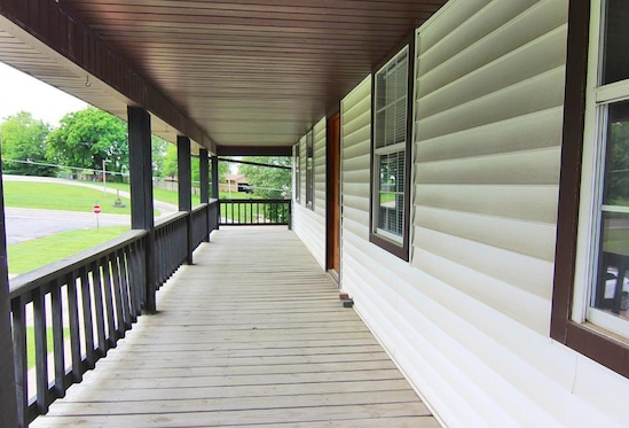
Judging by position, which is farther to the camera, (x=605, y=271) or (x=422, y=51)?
(x=422, y=51)

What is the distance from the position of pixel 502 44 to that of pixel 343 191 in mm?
3269

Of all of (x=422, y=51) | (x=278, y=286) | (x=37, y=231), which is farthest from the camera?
(x=37, y=231)

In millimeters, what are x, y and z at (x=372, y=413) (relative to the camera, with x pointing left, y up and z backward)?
(-339, -1163, -2289)

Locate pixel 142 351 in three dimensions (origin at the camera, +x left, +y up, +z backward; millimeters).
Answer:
(1366, -1092, -3066)

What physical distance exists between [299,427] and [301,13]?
2.34 meters

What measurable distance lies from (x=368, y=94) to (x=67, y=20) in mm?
2599

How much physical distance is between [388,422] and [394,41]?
2.50 metres

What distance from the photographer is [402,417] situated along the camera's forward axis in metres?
2.26

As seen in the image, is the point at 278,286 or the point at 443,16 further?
the point at 278,286

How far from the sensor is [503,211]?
1.68 metres

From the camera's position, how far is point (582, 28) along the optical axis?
4.04 ft

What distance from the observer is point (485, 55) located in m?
1.86

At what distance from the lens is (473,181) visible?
1923 millimetres

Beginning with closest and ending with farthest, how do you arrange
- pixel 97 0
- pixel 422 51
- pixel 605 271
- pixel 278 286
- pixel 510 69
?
pixel 605 271 → pixel 510 69 → pixel 97 0 → pixel 422 51 → pixel 278 286

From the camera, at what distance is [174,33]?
253cm

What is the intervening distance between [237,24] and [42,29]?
104cm

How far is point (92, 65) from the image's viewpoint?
2.50 meters

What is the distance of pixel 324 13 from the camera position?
2.26 meters

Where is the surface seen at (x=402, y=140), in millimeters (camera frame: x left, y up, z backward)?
(-658, 548, -2929)

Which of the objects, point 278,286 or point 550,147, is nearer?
point 550,147

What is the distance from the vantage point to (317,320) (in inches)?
152

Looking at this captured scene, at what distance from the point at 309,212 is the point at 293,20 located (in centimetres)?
558
